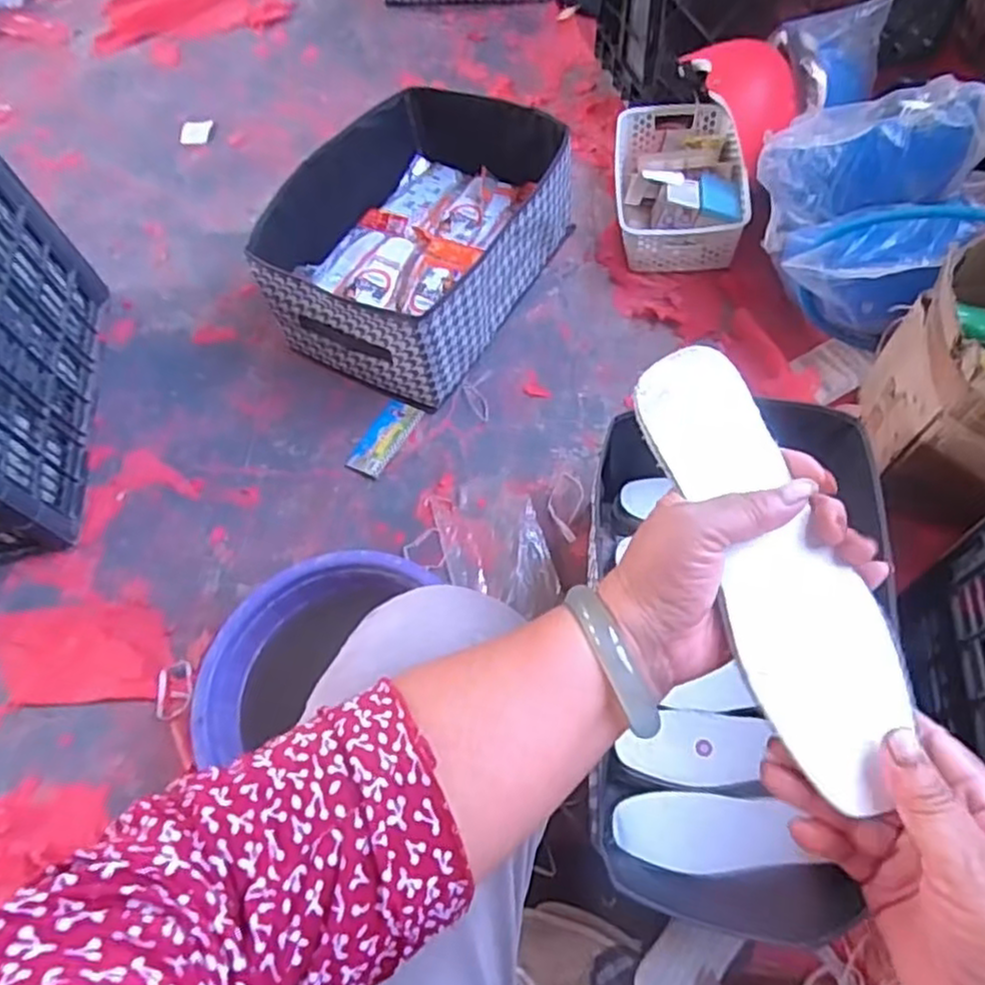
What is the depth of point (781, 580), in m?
0.32
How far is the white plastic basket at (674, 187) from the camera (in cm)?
112.4
